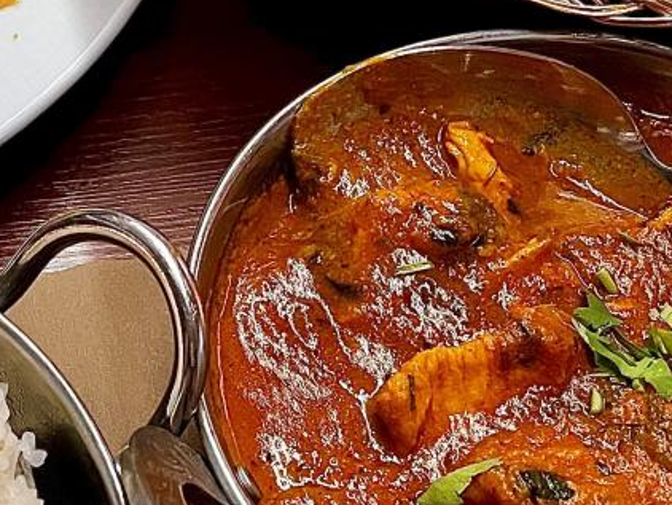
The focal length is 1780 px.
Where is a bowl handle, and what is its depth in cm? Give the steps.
Pixel: (158, 268)
Opposite edges: (39, 225), (206, 364)
Span in pixels = sqrt((206 - 39)**2 + (364 - 225)**2) = 217 px
True span ~ 3.8 cm
Distance = focal length * true span / span in pixels = 1780 * 3.8 / 217 = 31.2 cm
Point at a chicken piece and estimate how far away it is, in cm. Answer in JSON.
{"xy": [666, 475], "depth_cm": 32.5}
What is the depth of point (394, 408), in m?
0.33
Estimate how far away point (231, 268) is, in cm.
35.5
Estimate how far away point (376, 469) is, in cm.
33.1
